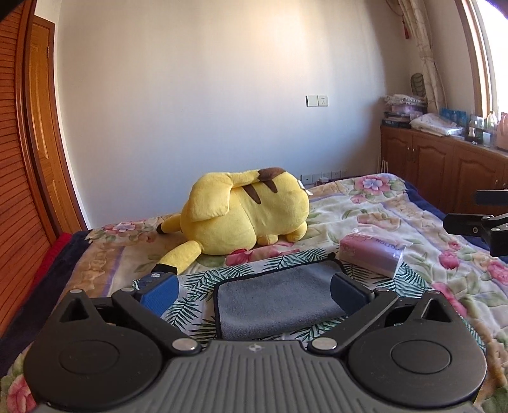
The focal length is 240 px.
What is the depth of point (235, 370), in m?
0.050
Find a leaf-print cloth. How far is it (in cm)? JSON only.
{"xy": [194, 283], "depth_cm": 54.1}
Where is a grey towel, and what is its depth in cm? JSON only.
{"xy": [276, 299], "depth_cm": 45.8}
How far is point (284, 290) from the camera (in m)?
0.481
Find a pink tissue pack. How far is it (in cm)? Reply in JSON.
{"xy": [371, 251], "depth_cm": 49.1}
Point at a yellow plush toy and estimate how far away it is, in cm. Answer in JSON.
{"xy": [248, 213], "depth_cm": 66.5}
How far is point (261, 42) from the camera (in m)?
1.292
